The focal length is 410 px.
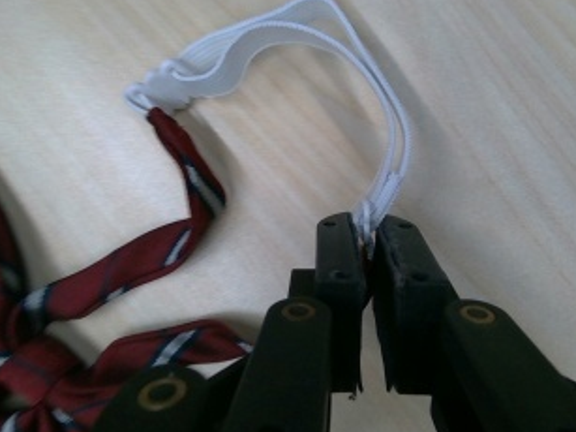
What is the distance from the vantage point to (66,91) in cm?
14.3

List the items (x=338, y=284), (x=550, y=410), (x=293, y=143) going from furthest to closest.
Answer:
1. (x=293, y=143)
2. (x=338, y=284)
3. (x=550, y=410)

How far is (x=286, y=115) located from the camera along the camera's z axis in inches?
5.18

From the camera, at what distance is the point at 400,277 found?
0.244ft

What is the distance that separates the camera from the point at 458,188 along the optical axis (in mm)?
124

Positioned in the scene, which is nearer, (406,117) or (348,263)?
(348,263)

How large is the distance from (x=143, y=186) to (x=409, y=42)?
98 millimetres

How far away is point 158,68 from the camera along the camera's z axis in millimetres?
124

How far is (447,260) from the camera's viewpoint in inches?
4.92

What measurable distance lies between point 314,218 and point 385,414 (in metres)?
0.067

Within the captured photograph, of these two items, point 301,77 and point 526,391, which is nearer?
point 526,391

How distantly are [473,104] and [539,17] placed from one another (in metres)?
0.033

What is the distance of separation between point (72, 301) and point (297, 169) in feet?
0.276

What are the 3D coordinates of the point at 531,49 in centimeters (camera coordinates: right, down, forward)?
(7.5, -5.1, 11.9)

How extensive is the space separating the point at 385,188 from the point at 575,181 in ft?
0.211

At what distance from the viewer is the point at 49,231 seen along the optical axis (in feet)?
0.477

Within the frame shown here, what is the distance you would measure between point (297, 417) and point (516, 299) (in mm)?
102

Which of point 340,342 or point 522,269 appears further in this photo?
point 522,269

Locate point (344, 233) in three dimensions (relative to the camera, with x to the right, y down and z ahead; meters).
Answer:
(0.013, 0.004, 0.092)

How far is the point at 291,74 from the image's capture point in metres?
0.129

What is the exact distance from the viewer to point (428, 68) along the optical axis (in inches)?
4.88

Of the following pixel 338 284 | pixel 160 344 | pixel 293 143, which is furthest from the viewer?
pixel 293 143

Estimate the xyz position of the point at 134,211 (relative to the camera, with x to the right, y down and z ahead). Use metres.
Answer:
(-0.051, -0.002, 0.140)
